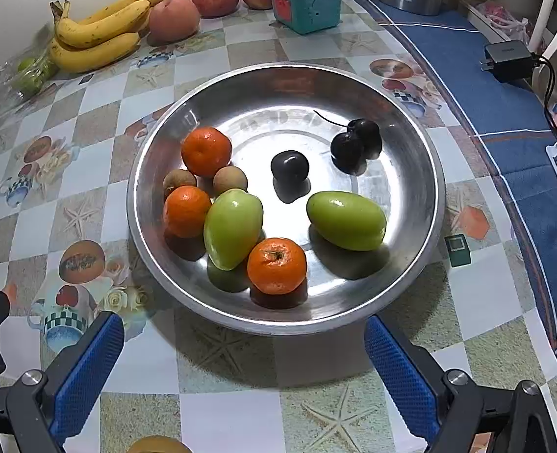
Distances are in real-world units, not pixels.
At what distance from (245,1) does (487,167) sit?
0.402 meters

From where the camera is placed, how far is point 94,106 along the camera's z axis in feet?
0.984

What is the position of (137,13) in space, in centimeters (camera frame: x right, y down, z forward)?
(-18.9, -30.7, 31.2)

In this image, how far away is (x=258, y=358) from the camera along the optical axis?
0.593 feet

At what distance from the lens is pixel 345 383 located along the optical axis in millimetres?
169

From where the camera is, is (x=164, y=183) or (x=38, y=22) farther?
(x=38, y=22)

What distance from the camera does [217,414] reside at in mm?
163

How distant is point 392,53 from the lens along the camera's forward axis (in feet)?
1.003

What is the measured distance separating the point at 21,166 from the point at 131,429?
0.345 m

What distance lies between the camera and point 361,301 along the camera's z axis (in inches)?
6.62

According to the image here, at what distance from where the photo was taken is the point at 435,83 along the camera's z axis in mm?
281

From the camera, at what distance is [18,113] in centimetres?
33.0

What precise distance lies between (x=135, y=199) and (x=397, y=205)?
19.6 cm

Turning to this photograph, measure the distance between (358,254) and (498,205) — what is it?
14.6 cm

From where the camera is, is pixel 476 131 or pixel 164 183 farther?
pixel 476 131

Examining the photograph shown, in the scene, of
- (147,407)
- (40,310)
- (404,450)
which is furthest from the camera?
(40,310)

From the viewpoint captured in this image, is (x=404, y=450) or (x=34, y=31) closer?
(x=404, y=450)

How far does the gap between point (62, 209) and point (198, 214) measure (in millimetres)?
166

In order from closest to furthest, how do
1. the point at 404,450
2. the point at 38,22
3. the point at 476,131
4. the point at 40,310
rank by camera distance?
the point at 404,450
the point at 40,310
the point at 476,131
the point at 38,22

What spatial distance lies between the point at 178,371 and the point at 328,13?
41.9 cm

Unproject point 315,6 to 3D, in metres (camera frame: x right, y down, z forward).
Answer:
(0.054, -0.269, 0.297)

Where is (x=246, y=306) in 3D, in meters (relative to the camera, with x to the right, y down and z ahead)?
(-0.020, 0.051, 0.186)

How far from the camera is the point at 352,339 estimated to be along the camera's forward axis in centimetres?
18.2
